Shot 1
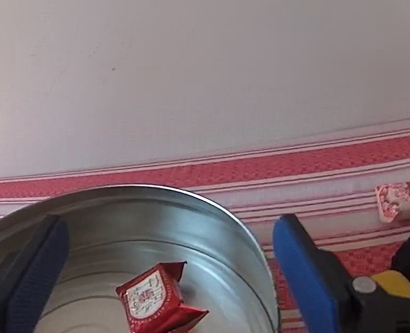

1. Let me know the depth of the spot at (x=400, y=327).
6 cm.
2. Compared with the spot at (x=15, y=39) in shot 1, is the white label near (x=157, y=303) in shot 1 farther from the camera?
No.
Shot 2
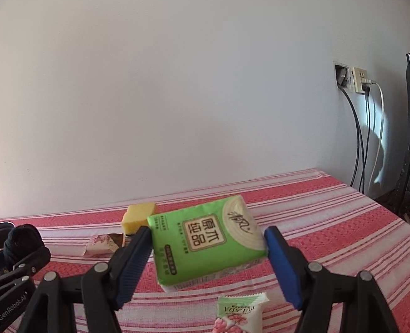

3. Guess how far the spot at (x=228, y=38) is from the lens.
35 cm.
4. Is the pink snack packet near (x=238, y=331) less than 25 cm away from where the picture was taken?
Yes.
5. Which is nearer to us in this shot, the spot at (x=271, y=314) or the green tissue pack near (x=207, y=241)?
The green tissue pack near (x=207, y=241).
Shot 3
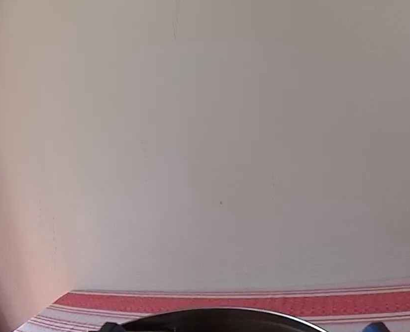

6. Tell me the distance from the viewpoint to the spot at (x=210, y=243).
44 cm.
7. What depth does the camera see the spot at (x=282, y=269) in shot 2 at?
7 cm.
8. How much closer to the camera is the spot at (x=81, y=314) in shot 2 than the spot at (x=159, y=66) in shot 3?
31 cm.
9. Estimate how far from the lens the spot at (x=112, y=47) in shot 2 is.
32 cm.
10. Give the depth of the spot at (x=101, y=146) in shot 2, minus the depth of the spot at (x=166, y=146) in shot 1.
-7 cm.
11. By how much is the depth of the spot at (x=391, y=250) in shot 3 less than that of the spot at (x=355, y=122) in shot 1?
5 cm.
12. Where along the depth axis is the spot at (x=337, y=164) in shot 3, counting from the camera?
37 cm.
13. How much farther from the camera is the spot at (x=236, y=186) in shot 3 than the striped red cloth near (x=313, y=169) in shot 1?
7 cm.
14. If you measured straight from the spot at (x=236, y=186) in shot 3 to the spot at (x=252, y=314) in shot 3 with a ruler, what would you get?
21 cm.
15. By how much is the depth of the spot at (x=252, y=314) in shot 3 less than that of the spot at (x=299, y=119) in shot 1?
17 cm.
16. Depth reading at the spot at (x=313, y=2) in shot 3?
36 cm.
